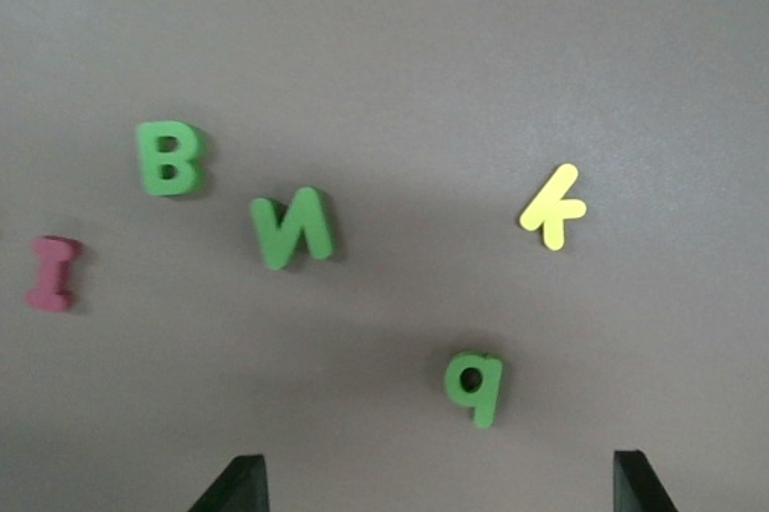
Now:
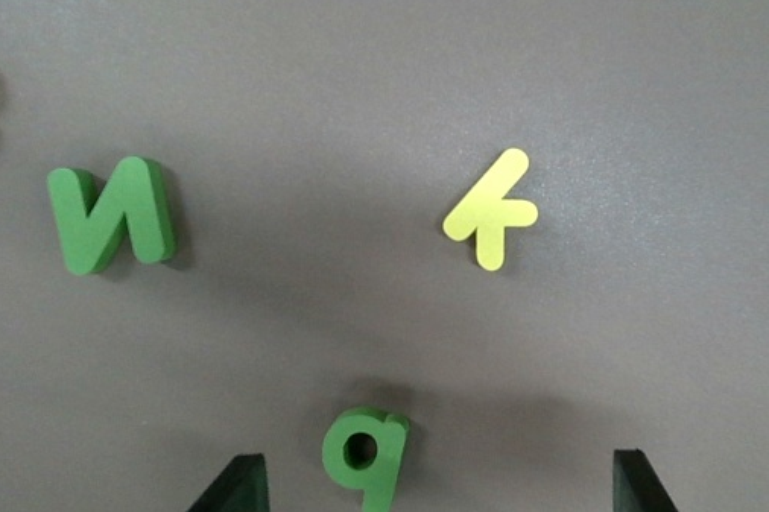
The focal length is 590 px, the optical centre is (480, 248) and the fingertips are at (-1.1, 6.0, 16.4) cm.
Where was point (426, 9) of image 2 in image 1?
[498, 68]
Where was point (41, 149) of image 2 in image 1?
[242, 185]
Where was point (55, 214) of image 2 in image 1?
[257, 230]
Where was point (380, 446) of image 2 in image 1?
[484, 376]
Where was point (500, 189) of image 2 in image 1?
[558, 192]
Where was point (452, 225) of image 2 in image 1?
[525, 220]
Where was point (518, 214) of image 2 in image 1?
[572, 210]
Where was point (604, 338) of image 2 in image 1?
[637, 293]
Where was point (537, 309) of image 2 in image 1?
[588, 275]
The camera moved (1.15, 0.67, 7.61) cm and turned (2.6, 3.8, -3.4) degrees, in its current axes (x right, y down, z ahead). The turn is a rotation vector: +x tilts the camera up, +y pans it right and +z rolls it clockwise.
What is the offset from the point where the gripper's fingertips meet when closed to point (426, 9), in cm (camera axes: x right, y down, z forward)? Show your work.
Same point in image 1: (498, 68)
Lens distortion: small
Without the rotation = (498, 68) rotated by (-2.6, -3.8, 3.4) degrees = (469, 97)
Shift in y = 97 - 9 = 88 px
Pixels from centre = 97 - 248 = -151 px
Depth = (focal length × move down - pixels from centre × move ahead) / shift = (590 × 0.67 - (-151) × 7.61) / 88 = (395.3 - (-1149.11)) / 88 = 1544.41 / 88 = 17.6 cm
Right of the camera = (x - centre x) × depth / focal length = (426 - 480) × 17.6 / 590 = -1.6 cm
Down from the camera = (y - centre y) × depth / focal length = (9 - 248) × 17.6 / 590 = -7.1 cm
From the fingertips = (right, down, depth) - fingertips = (-1.6, -7.1, 17.6) - (-1.1, 6.0, 16.4) = (-0.5, -13.1, 1.2) cm
Between the fingers? no
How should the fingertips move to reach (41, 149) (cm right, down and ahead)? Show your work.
Same point in image 1: (242, 185)
Lens distortion: small
Without the rotation = (242, 185) rotated by (-2.6, -3.8, 3.4) degrees = (200, 195)
Shift in x = 200 - 41 = 159 px
Pixels from centre = 200 - 480 = -280 px
Depth = (focal length × move right - pixels from centre × move ahead) / shift = (590 × 1.15 - (-280) × 7.61) / 159 = (678.5 - (-2130.8)) / 159 = 2809.3 / 159 = 17.7 cm
Right of the camera = (x - centre x) × depth / focal length = (41 - 480) × 17.7 / 590 = -13.2 cm
Down from the camera = (y - centre y) × depth / focal length = (149 - 248) × 17.7 / 590 = -3.0 cm
From the fingertips = (right, down, depth) - fingertips = (-13.2, -3.0, 17.7) - (-1.1, 6.0, 16.4) = (-12.1, -9.0, 1.3) cm
Between the fingers? no
